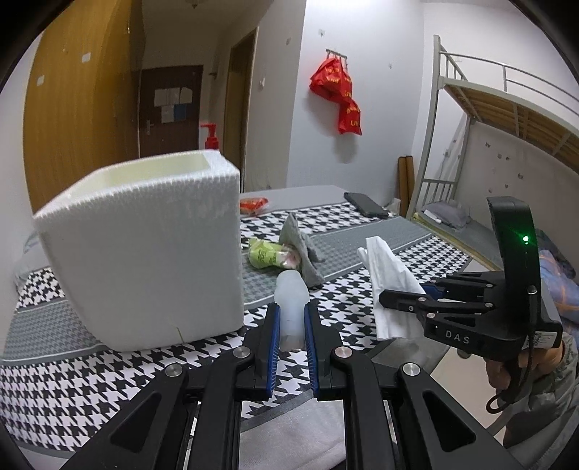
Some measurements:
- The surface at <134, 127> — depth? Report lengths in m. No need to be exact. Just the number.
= 2.18
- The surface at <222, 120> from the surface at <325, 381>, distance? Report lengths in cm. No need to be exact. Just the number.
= 311
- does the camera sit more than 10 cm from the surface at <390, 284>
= yes
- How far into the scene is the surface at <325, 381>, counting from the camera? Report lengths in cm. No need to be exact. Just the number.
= 7
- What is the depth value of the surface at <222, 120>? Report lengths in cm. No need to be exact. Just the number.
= 246
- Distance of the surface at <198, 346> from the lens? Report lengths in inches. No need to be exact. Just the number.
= 8
